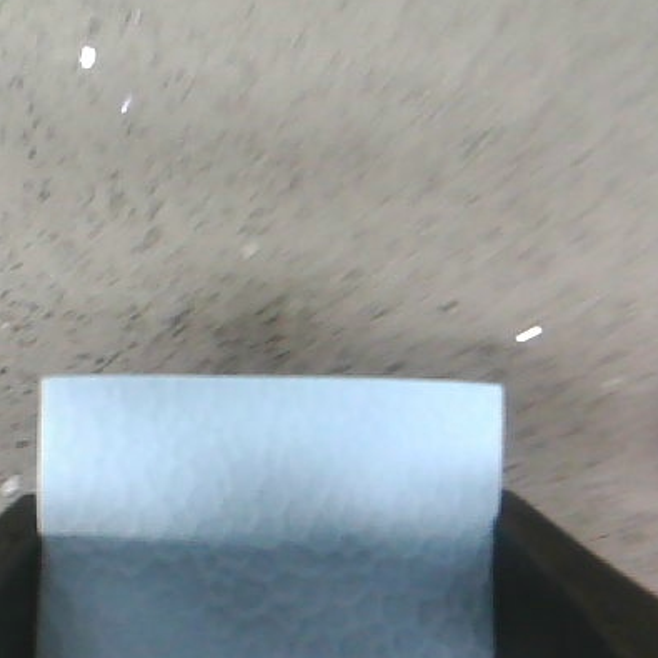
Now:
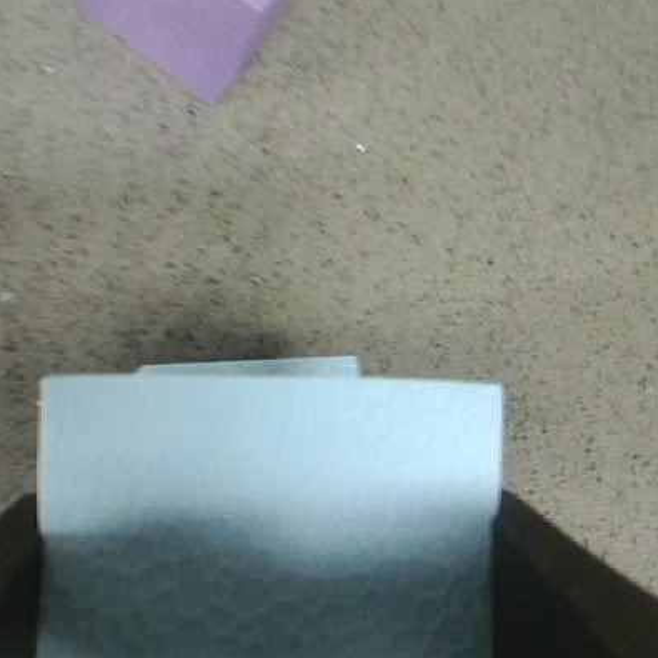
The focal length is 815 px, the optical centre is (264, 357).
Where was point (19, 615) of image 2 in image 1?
on the gripper
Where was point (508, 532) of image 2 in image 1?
on the gripper
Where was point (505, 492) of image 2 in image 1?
on the gripper
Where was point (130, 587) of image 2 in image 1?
moved
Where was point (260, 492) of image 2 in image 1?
moved
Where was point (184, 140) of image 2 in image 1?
out of view
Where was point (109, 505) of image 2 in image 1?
moved
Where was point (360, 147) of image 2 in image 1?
out of view
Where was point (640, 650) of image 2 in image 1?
on the gripper
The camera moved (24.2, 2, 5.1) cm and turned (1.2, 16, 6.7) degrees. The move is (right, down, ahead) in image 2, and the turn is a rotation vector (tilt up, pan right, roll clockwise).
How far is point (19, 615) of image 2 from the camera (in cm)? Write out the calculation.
Match in image 1: it moves with the camera, so can't triangulate
Estimated depth ≈ 9.3 cm
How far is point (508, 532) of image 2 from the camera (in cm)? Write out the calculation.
Match in image 1: it moves with the camera, so can't triangulate
Estimated depth ≈ 10.2 cm
